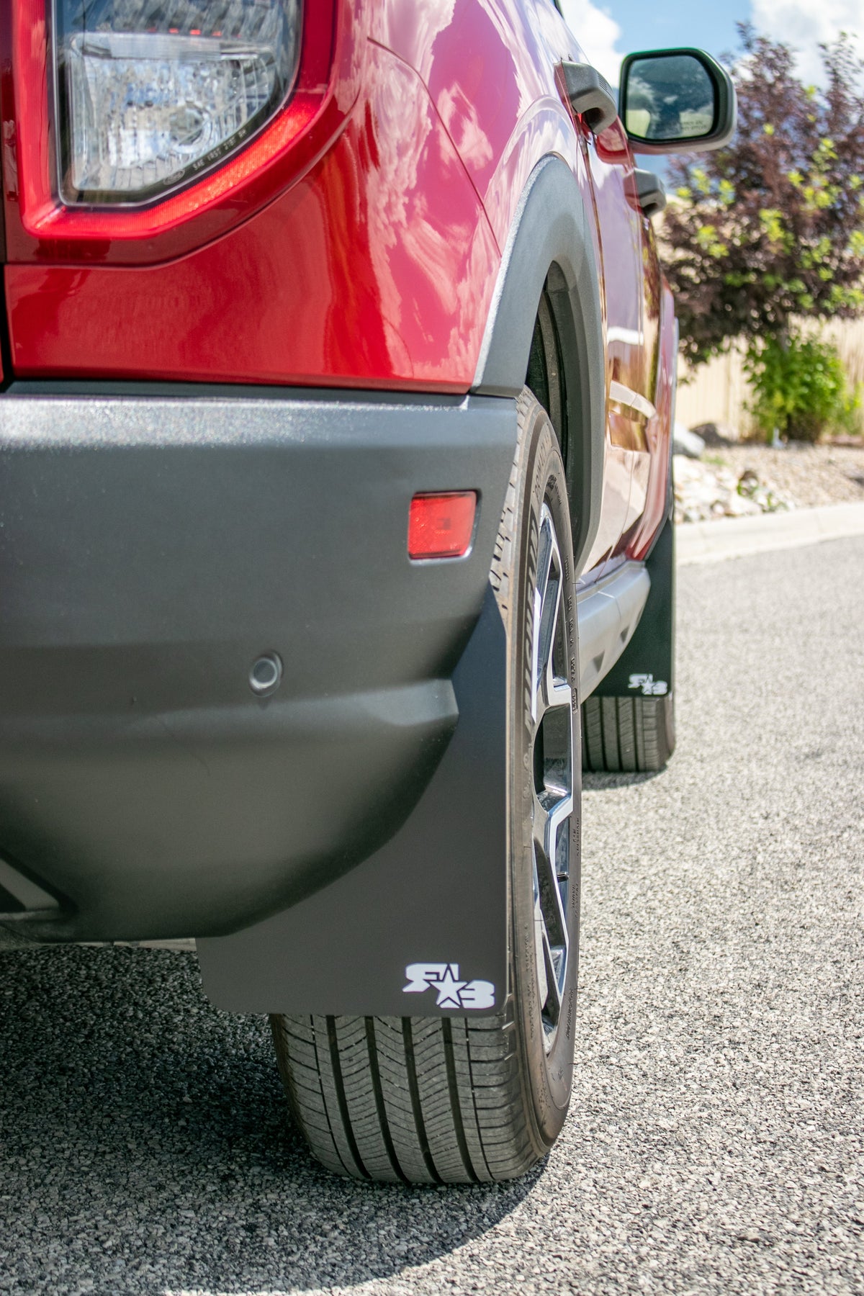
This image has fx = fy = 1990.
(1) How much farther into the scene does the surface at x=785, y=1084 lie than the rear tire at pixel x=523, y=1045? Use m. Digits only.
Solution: 0.32
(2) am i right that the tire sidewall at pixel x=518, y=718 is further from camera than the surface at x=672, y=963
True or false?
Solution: False.
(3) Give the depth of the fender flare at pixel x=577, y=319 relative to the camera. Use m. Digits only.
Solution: 2.25
